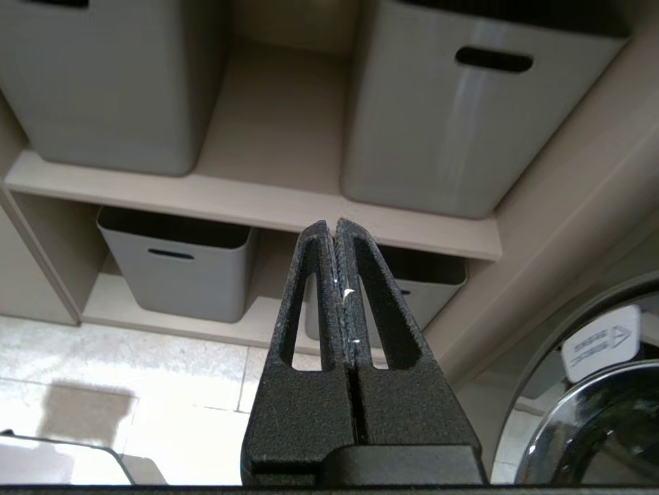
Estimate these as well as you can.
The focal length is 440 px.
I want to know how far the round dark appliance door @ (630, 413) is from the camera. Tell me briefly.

The round dark appliance door @ (630, 413) appears at a camera distance of 423 millimeters.

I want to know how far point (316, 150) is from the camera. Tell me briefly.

Point (316, 150) appears at a camera distance of 737 millimeters.

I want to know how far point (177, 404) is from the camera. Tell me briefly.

Point (177, 404) appears at a camera distance of 892 millimeters.

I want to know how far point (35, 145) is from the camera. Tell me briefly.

Point (35, 145) appears at a camera distance of 599 millimeters.

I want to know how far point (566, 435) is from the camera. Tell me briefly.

Point (566, 435) appears at a camera distance of 484 millimeters.

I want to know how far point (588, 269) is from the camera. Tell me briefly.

Point (588, 269) appears at a camera distance of 550 millimeters.

